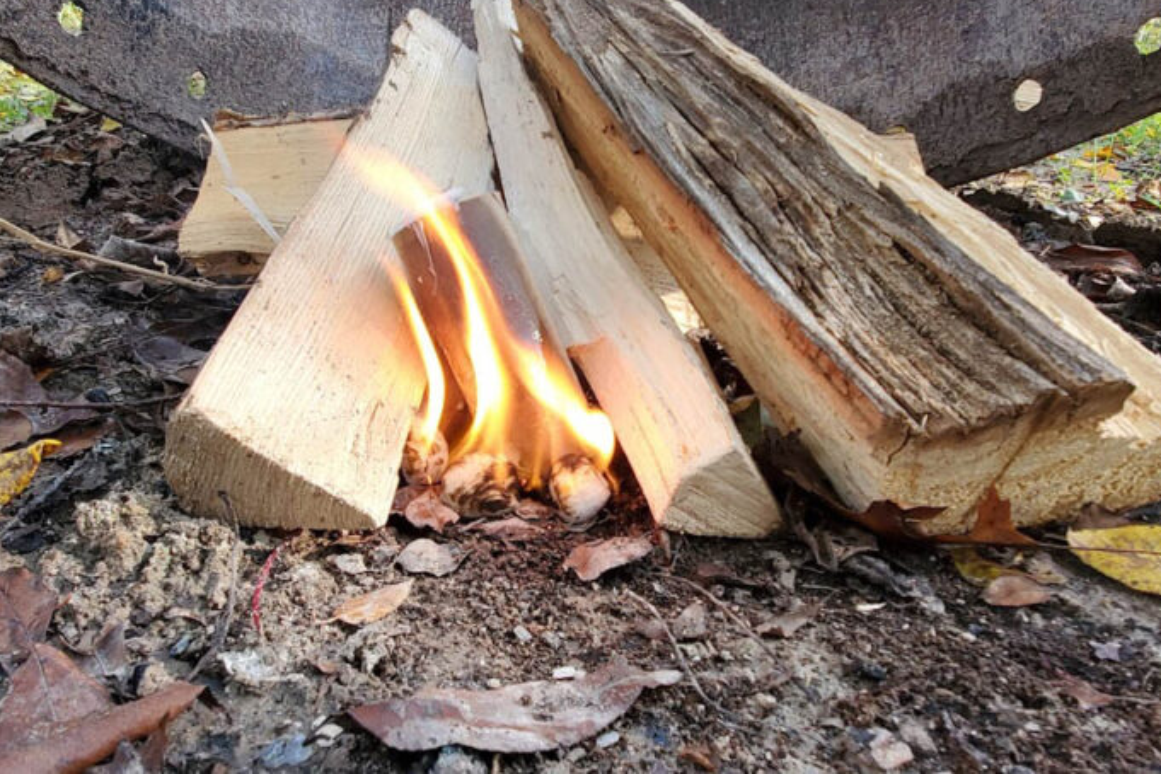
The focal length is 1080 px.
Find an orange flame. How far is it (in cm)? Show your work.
Location: (488, 348)
Endpoints: (365, 150), (553, 461)
Span in pixels = sqrt((553 - 365)**2 + (461 - 150)**2) = 363 px
Real span ~ 16.3 cm
Distance from the camera = focal length * real span / span in pixels = 1080 * 16.3 / 363 = 48.5 cm
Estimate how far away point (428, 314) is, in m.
0.50
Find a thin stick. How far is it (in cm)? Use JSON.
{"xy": [36, 241], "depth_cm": 58.0}
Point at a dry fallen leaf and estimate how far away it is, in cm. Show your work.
Location: (510, 711)
Endpoints: (357, 722), (677, 681)
Span in pixels = sqrt((677 - 357)**2 + (722 - 681)**2) = 323 px
Real span ~ 10.4 cm
Distance from the camera = focal length * real span / span in pixels = 1080 * 10.4 / 323 = 34.8 cm
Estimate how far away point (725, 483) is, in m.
0.43
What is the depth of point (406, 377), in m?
0.49
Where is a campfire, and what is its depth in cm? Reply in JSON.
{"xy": [590, 321], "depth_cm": 50.5}
